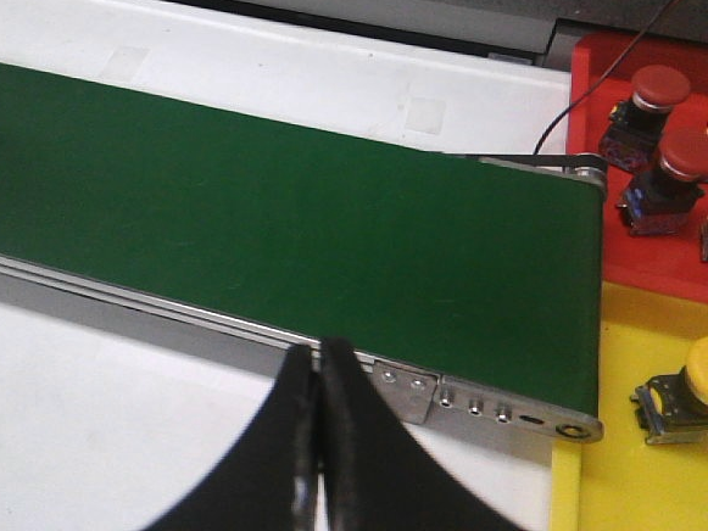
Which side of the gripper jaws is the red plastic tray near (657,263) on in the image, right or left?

right

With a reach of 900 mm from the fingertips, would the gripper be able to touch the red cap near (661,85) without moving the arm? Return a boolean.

True

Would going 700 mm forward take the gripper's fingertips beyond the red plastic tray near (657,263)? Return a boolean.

True

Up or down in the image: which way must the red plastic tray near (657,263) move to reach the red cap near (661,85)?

up

